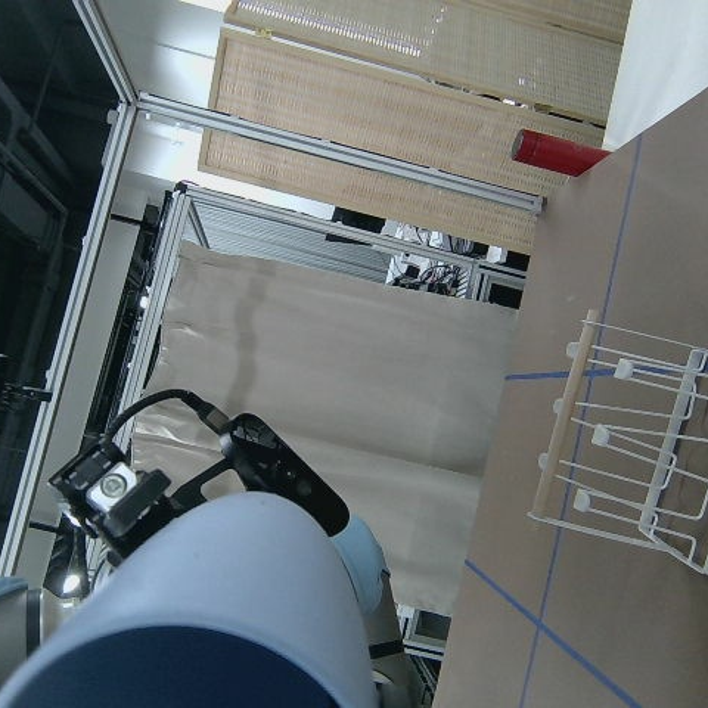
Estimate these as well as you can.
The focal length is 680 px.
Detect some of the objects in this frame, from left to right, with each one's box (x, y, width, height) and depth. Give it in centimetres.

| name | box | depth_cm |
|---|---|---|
| bamboo blind | [201, 131, 334, 123] | 193.9 |
| bamboo blind | [209, 31, 393, 164] | 186.2 |
| bamboo blind | [226, 0, 395, 124] | 191.6 |
| red cylinder | [512, 130, 97, 46] | 132.3 |

